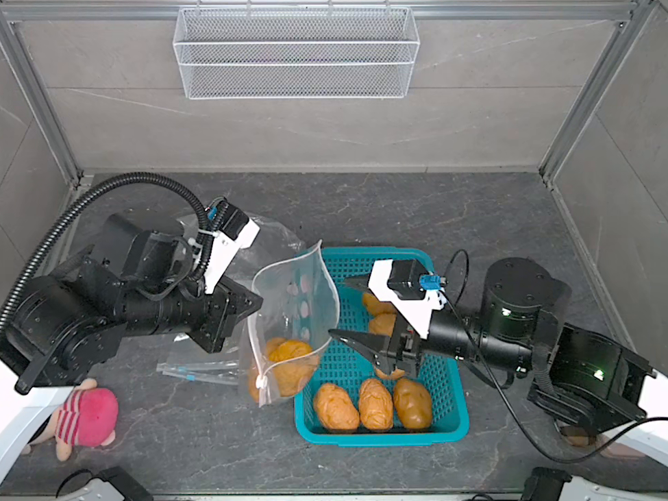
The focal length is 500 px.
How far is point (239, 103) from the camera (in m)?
1.11
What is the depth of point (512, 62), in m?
1.05
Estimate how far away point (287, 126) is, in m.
1.18
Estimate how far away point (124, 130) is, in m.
1.16
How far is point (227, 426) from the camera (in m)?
0.85
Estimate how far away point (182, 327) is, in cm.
50.0
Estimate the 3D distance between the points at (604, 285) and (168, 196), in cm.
100.0
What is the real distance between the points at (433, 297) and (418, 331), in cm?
5.2
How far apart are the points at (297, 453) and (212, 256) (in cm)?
49.5
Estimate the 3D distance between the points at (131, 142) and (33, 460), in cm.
69.9
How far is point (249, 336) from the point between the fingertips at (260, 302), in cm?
4.3
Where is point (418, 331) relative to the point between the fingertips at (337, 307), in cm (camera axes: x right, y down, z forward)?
7.5, 1.1, -7.2
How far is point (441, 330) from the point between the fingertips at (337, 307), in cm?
12.0
